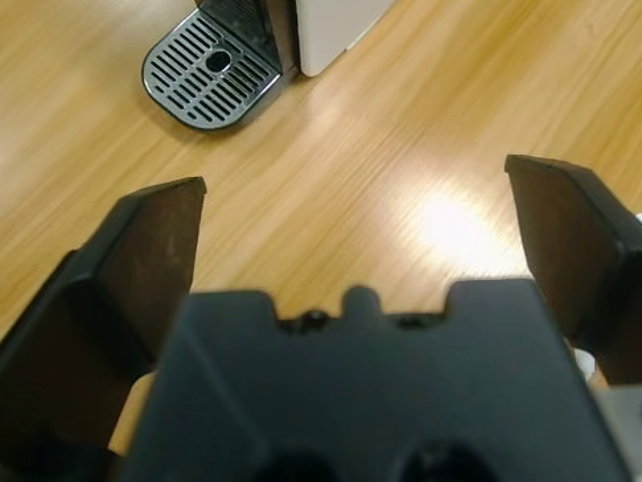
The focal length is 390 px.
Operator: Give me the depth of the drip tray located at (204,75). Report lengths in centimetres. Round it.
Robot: 29 cm.
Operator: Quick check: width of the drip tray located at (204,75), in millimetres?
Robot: 84 mm.
